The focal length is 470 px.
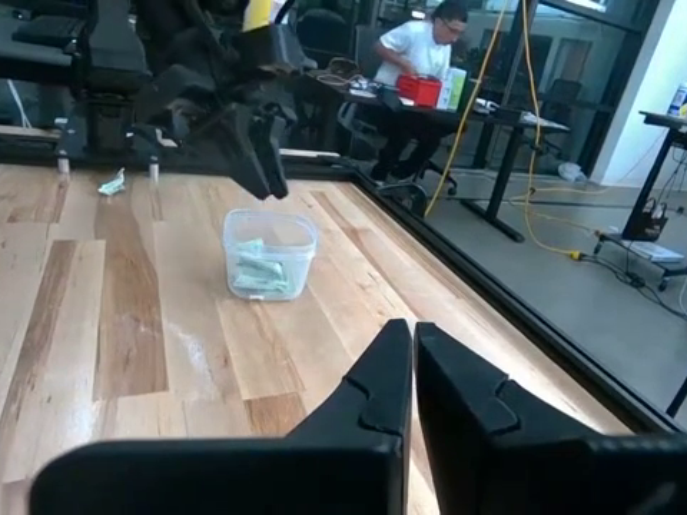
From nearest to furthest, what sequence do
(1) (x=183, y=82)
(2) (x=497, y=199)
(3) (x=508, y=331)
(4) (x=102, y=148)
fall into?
1. (1) (x=183, y=82)
2. (3) (x=508, y=331)
3. (4) (x=102, y=148)
4. (2) (x=497, y=199)

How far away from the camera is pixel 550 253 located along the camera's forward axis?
120.34 inches

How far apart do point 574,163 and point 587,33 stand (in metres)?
1.170

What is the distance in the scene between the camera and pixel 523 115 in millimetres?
2907

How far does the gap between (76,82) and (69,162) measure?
10.1 centimetres

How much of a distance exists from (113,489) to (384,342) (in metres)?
0.060

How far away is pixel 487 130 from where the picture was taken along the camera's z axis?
3631 millimetres

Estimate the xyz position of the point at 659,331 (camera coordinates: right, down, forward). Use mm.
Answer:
(1670, 390, 2335)

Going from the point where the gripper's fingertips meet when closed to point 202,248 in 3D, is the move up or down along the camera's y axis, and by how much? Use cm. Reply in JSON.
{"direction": "up", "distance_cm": 2.9}

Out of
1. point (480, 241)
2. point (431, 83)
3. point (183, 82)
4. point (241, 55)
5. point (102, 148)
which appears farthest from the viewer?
point (480, 241)

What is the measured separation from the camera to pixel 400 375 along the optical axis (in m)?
0.075

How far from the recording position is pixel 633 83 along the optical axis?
3955 millimetres

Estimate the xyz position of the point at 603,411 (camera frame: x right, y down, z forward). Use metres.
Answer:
(0.208, 0.123, 0.356)

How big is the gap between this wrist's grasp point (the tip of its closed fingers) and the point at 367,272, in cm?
39.9

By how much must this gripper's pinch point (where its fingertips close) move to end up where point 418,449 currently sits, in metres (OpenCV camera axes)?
(0.031, 0.104, 0.185)

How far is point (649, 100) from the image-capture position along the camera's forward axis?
393.6 centimetres

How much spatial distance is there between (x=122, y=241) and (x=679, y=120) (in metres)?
3.396

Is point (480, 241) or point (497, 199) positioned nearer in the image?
point (480, 241)

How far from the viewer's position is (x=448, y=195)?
11.915ft

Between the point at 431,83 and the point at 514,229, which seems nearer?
the point at 431,83

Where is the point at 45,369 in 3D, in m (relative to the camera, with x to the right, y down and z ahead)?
(-0.191, 0.072, 0.308)

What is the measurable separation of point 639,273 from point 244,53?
3311 millimetres

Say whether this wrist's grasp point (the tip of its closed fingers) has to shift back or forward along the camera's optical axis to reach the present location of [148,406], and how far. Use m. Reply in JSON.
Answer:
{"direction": "forward", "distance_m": 0.186}

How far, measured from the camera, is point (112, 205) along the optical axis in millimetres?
552

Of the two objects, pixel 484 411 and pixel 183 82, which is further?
pixel 183 82

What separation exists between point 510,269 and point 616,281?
29.33 inches

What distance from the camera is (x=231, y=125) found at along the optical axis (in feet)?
1.238
